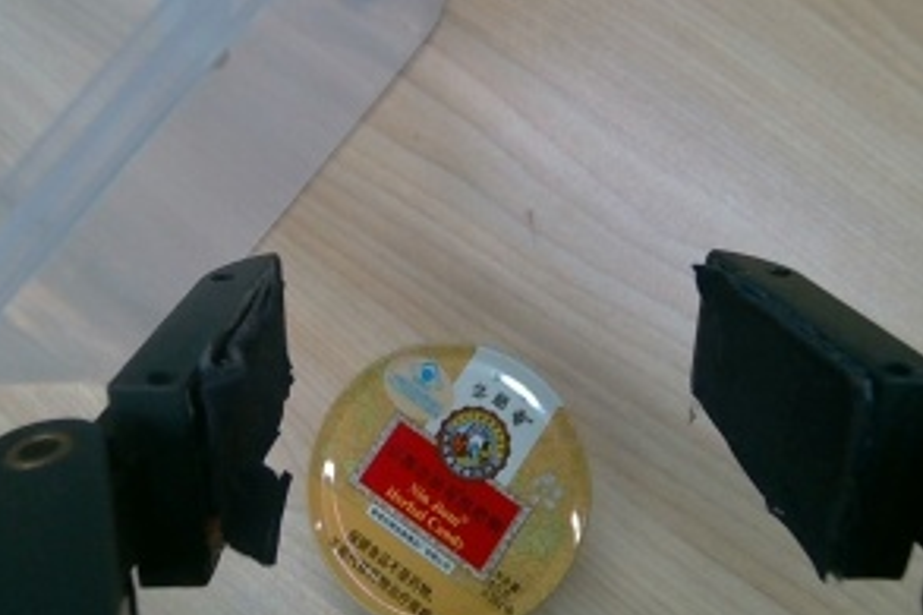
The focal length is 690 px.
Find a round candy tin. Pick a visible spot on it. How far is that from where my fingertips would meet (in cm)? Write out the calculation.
Where the fingertips would meet: at (487, 289), depth ~ 11.2 cm
Round candy tin: at (452, 487), depth ~ 16.6 cm
Ahead = object depth - fingertip depth = 16.6 - 11.2 = 5.4 cm
Right of the fingertips ~ -0.4 cm
Down from the fingertips ~ 5.1 cm
Straight-line distance = sqrt(ahead**2 + right**2 + down**2) = sqrt(5.4**2 + (-0.4)**2 + 5.1**2) = 7.4 cm
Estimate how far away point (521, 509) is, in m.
0.17
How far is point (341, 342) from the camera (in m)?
0.20
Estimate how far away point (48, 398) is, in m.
0.20
